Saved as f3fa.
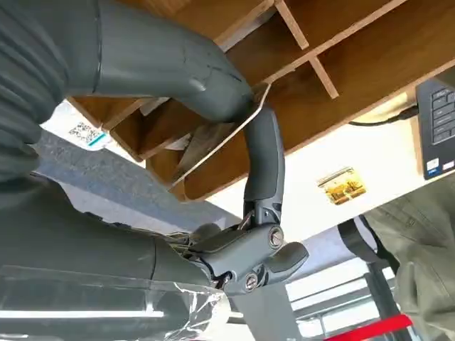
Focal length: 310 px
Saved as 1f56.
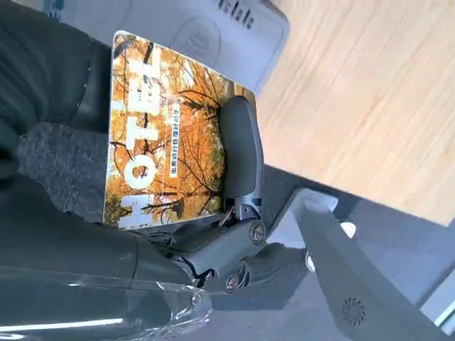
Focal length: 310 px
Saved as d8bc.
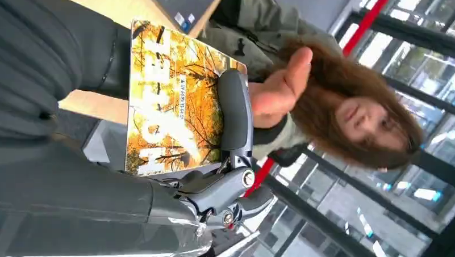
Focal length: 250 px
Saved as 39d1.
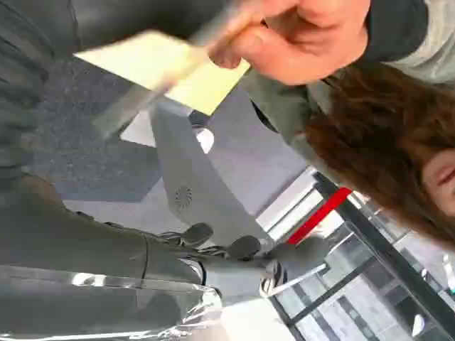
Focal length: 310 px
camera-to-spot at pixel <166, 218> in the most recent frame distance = 251.7 centimetres
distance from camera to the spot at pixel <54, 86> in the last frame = 120.7 centimetres
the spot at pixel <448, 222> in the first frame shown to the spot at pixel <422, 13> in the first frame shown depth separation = 49.3 centimetres
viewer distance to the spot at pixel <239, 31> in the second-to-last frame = 90.1 centimetres
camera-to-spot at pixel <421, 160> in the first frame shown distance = 41.9 centimetres
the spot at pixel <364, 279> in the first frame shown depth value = 342.9 centimetres
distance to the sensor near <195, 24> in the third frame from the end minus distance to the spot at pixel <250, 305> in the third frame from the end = -156.2 centimetres
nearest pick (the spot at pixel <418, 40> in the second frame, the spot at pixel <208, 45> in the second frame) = the spot at pixel <208, 45> in the second frame
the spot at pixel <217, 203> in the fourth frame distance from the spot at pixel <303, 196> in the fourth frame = 274.2 centimetres
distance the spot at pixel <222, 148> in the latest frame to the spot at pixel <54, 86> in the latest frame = 119.1 centimetres
